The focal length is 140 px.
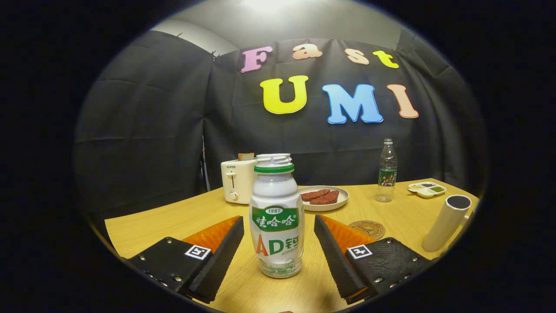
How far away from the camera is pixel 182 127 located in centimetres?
70.0

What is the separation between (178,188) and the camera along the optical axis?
0.696 metres

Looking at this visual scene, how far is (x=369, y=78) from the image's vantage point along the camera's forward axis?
65.2cm

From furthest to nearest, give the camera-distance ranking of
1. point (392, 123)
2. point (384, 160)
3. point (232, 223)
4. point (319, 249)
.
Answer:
point (392, 123) > point (384, 160) > point (319, 249) > point (232, 223)

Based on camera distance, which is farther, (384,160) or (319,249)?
(384,160)

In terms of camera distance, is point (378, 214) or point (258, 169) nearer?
point (258, 169)

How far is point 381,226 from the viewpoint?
0.215m

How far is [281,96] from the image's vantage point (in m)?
0.779

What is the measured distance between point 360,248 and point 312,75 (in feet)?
3.175

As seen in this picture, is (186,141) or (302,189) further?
(186,141)

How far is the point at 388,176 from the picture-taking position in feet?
1.081

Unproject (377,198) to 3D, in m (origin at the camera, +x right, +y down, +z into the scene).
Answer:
(0.296, 0.129, 0.360)

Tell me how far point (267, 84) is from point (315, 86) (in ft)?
1.009

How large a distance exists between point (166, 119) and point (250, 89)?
578 millimetres

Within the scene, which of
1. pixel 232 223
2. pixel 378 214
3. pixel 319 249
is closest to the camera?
pixel 232 223

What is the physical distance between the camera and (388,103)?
0.639 metres

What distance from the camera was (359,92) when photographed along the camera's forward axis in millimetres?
675

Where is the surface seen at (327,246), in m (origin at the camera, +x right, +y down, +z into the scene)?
(0.037, 0.081, 0.094)

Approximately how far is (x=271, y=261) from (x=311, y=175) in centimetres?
65.0

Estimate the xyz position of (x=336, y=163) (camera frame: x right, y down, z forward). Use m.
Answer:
(0.285, 0.010, 0.718)

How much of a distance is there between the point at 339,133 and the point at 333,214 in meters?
0.541

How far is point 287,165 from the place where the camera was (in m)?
0.128

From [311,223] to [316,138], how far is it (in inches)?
21.72
